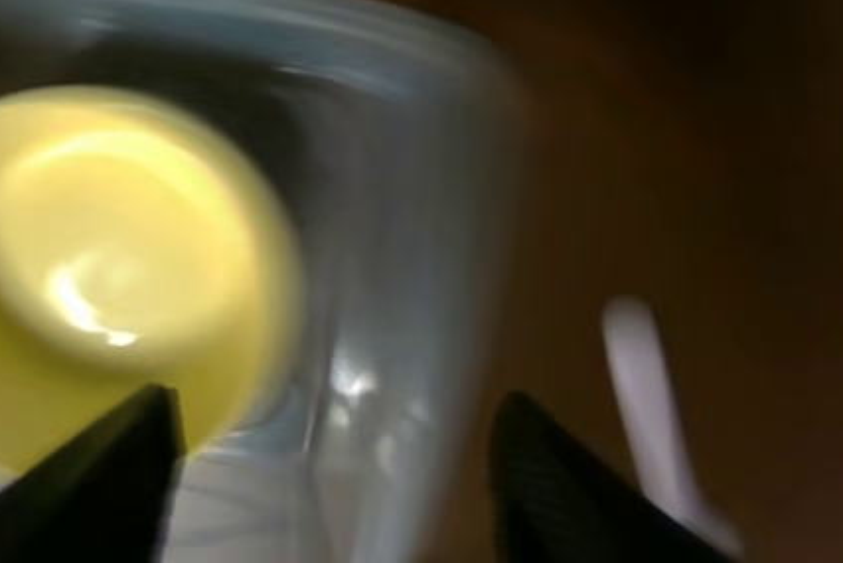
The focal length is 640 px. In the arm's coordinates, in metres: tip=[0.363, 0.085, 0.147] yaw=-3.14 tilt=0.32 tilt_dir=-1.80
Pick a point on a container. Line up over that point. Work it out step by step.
Container: at (354, 89)
Going straight down, the gripper lands at: (299, 246)
Gap right in the image ~ 0.021 m
Gap up in the image ~ 0.061 m
Image right, in the arm's axes = (cos(yaw), sin(yaw)) = (cos(-3.14), sin(-3.14)) = (-1.000, -0.002)
Image up, in the arm's axes = (-sin(yaw), cos(yaw)) = (0.002, -1.000)
Move = gap right * image right + gap up * image up = 0.021 * (-1.000, -0.002) + 0.061 * (0.002, -1.000) = (-0.021, -0.061) m
Target = tip + move = (0.363, 0.085) + (-0.021, -0.061) = (0.342, 0.024) m
Length of the move = sqrt((-0.021)**2 + (-0.061)**2) = 0.065 m
Lined up to begin with (within 0.02 m)? 0.065 >= 0.02, so no
